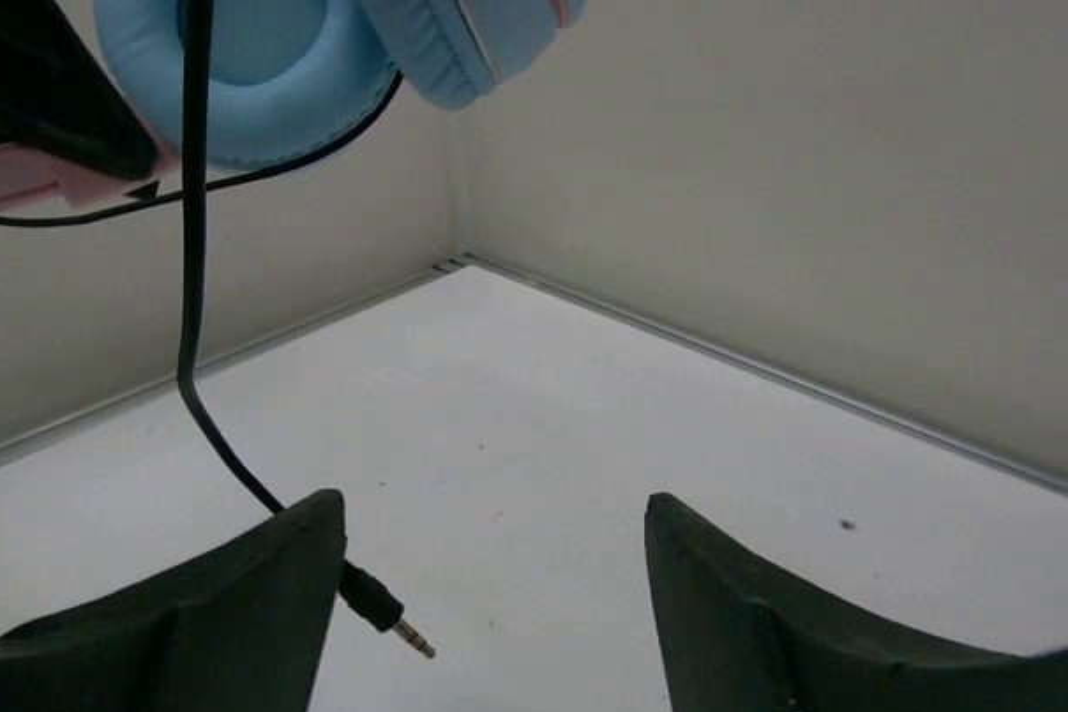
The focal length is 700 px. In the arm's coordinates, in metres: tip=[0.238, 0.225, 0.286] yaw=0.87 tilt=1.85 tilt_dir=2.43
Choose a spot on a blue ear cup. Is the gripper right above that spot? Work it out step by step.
Blue ear cup: pixel (304, 69)
Going straight down, the gripper lands: below the image
Error right in the image ≈ -0.052 m
Error up in the image ≈ 0.102 m
Image right, in the arm's axes = (cos(yaw), sin(yaw)) = (cos(0.87), sin(0.87)) = (0.645, 0.764)
Image up, in the arm's axes = (-sin(yaw), cos(yaw)) = (-0.764, 0.645)
Move = error right × image right + error up × image up = -0.052 × (0.645, 0.764) + 0.102 × (-0.764, 0.645) = (-0.111, 0.026) m
Goal = tip + move = (0.238, 0.225) + (-0.111, 0.026) = (0.127, 0.251) m
Distance to move = √((-0.111)² + 0.026²) = 0.114 m
Lined up (within 0.02 m)? 0.114 ≥ 0.02, so no
